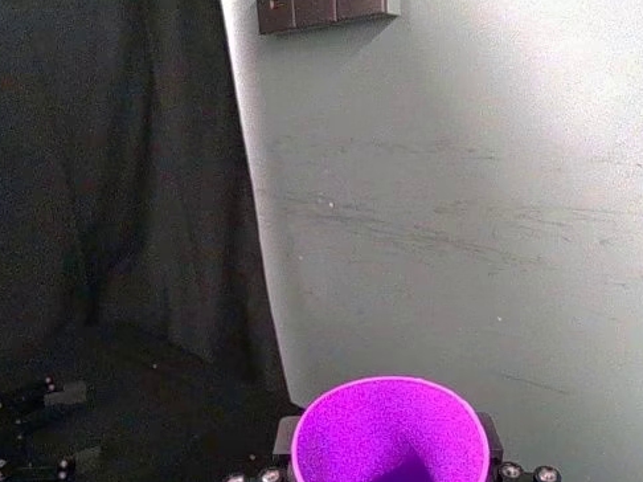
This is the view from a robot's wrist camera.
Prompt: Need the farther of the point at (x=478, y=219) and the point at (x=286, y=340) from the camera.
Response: the point at (x=286, y=340)

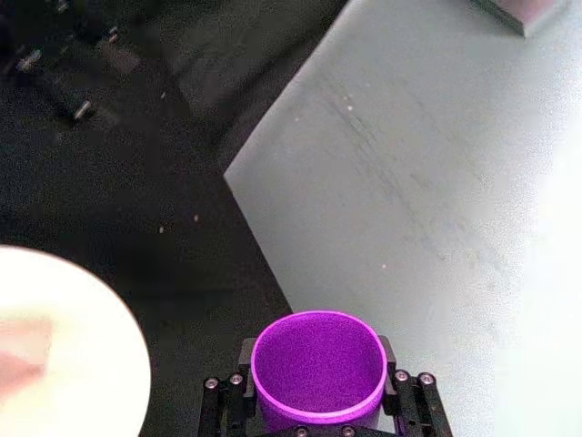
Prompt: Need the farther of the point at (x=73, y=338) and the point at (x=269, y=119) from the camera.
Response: the point at (x=269, y=119)

